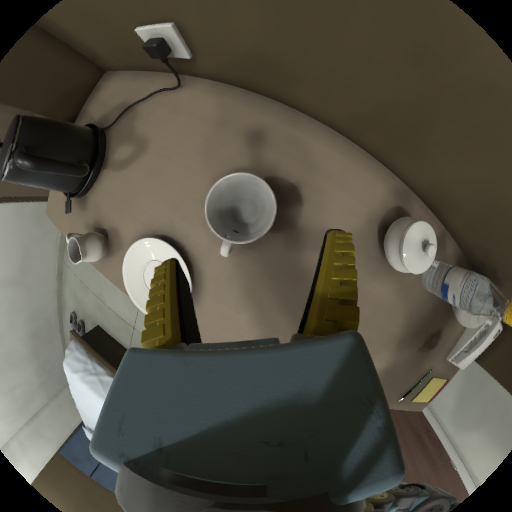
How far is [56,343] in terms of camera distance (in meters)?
1.302

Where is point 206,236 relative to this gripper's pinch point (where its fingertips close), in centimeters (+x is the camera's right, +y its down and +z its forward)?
(-7.5, -3.4, 15.8)

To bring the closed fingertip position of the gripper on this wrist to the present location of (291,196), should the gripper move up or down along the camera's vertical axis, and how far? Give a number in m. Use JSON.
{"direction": "up", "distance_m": 0.092}

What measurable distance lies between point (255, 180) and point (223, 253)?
0.331 ft

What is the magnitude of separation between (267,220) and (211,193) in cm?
8.3

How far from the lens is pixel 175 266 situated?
12.9 cm

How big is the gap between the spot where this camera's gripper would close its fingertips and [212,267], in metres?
0.180

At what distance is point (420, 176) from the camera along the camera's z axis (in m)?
0.204

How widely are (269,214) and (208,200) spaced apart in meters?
0.083

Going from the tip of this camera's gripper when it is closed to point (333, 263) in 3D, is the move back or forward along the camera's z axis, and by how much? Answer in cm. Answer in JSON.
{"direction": "back", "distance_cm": 4.9}

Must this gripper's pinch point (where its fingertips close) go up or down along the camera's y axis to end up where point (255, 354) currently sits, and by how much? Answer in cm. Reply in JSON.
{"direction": "down", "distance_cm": 2.3}

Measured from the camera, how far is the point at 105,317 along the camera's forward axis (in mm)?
1270

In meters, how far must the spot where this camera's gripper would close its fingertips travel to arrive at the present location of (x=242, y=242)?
0.095

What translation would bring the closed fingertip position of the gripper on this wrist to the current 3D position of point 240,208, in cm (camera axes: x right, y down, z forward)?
(-2.0, -7.3, 13.9)

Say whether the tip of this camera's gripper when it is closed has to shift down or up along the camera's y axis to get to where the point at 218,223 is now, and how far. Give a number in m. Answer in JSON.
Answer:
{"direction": "up", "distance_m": 0.047}

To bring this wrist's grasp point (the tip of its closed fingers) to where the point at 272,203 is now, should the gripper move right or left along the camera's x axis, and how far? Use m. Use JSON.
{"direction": "right", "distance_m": 0.024}

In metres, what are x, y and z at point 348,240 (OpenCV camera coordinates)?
(0.056, -0.009, 0.107)

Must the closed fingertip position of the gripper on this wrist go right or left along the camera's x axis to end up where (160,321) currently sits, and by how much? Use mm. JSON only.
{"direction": "left", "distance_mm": 41}

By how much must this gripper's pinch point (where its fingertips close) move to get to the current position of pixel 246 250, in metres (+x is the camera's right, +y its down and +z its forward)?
(-0.011, -0.012, 0.157)

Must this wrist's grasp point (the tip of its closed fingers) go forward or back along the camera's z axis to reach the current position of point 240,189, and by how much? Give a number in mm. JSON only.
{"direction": "forward", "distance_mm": 123}
